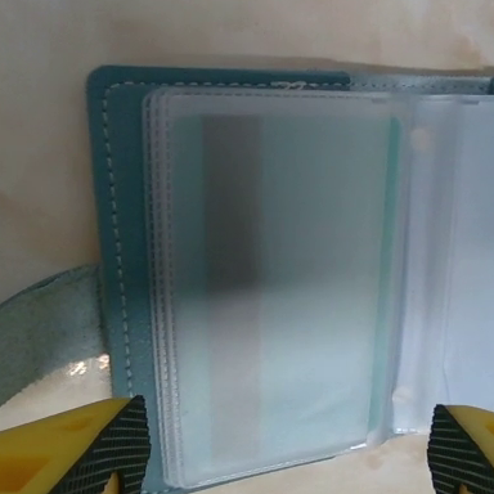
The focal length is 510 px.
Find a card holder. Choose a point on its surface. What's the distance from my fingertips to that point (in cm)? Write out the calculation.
Where the fingertips would meet: at (290, 427), depth ≈ 9.4 cm
Card holder: at (369, 257), depth ≈ 12.6 cm
Forward = object depth - fingertip depth = 12.6 - 9.4 = 3.2 cm
Right of the fingertips ≈ 2.0 cm
Down from the fingertips ≈ -3.0 cm
Straight-line distance = sqrt(forward^2 + right^2 + down^2) = sqrt(3.2^2 + 2.0^2 + (-3.0)^2) = 4.8 cm
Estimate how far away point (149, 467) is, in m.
0.12
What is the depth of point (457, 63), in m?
0.13
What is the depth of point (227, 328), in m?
0.12
